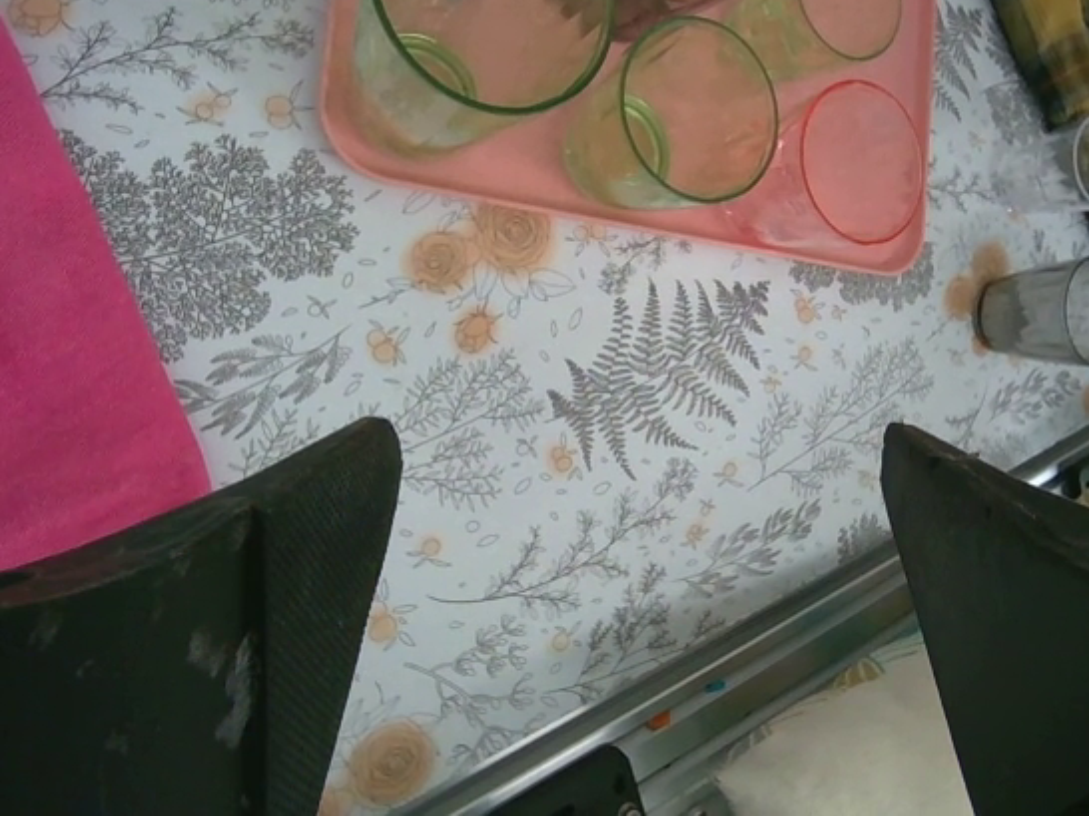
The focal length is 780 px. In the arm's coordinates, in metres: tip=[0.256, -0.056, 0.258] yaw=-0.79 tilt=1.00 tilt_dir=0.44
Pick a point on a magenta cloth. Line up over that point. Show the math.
Magenta cloth: pixel (100, 455)
Spot straight below the gripper: (402, 398)
Offset right in the picture ≈ -0.119 m
Offset up in the picture ≈ -0.019 m
Picture right, in the arm's axes = (cos(yaw), sin(yaw)) = (cos(-0.79), sin(-0.79)) = (0.704, -0.710)
Picture up, in the arm's axes = (-sin(yaw), cos(yaw)) = (0.710, 0.704)
Move = offset right * picture right + offset up * picture up = -0.119 * (0.704, -0.710) + (-0.019) * (0.710, 0.704) = (-0.097, 0.071) m
Target = tip + move = (0.256, -0.056) + (-0.097, 0.071) = (0.159, 0.015) m
Length of the move = sqrt((-0.097)^2 + 0.071^2) = 0.120 m
Lined up before moving (within 0.02 m)? 0.120 >= 0.02, so no
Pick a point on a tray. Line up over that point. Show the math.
Tray: pixel (525, 148)
Spot straight below the gripper: (402, 398)
Offset right in the picture ≈ 0.060 m
Offset up in the picture ≈ 0.128 m
Picture right, in the arm's axes = (cos(yaw), sin(yaw)) = (cos(-0.79), sin(-0.79)) = (0.704, -0.710)
Picture up, in the arm's axes = (-sin(yaw), cos(yaw)) = (0.710, 0.704)
Move = offset right * picture right + offset up * picture up = 0.060 * (0.704, -0.710) + 0.128 * (0.710, 0.704) = (0.133, 0.048) m
Target = tip + move = (0.256, -0.056) + (0.133, 0.048) = (0.389, -0.008) m
Length of the move = sqrt(0.133^2 + 0.048^2) = 0.141 m
Lined up before moving (within 0.02 m)? 0.141 >= 0.02, so no
